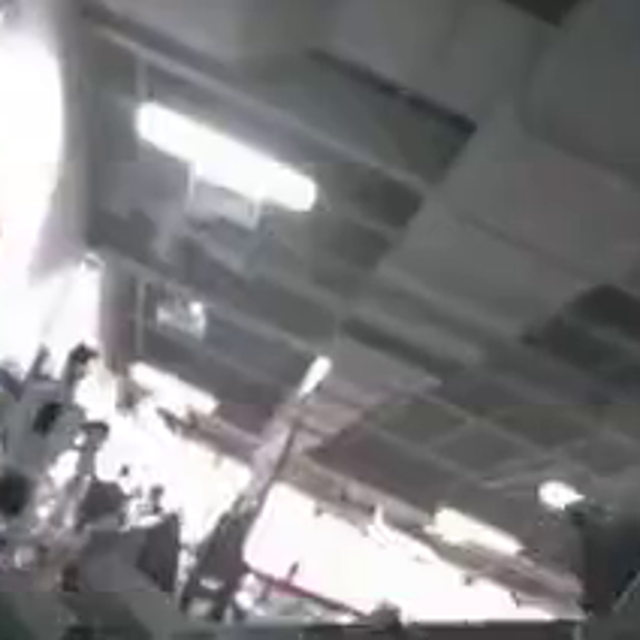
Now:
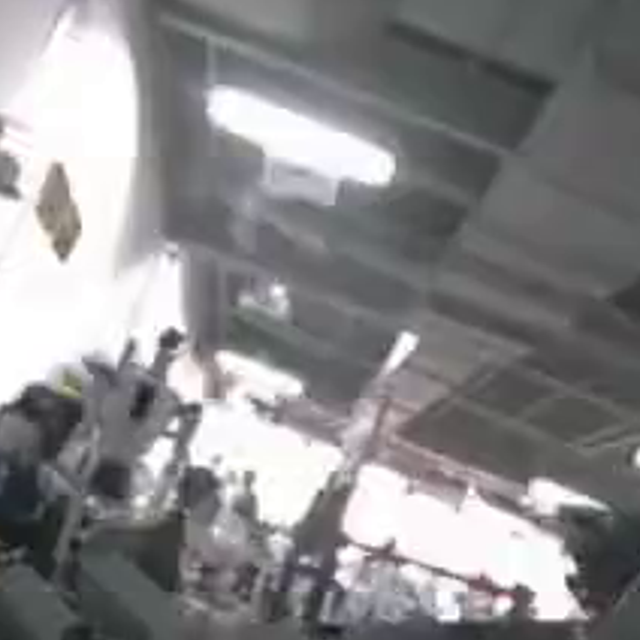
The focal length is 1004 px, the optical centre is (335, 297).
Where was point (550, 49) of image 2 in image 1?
[476, 92]
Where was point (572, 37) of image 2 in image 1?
[498, 81]
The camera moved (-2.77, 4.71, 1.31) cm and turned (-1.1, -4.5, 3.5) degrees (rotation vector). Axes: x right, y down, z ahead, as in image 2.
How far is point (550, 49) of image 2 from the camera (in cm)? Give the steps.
Same point in image 1: (476, 92)
Lens distortion: small
Without the rotation = (476, 92) rotated by (1.1, 4.5, -3.5) degrees = (545, 58)
Parallax in y = 58 - 49 = 9 px, too small to triangulate
Estimated depth ~ 544.8 cm
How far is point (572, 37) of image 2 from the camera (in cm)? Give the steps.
Same point in image 1: (498, 81)
Lens distortion: small
Without the rotation = (498, 81) rotated by (1.1, 4.5, -3.5) degrees = (567, 45)
Parallax in y = 45 - 37 = 8 px, too small to triangulate
Estimated depth ~ 528.4 cm
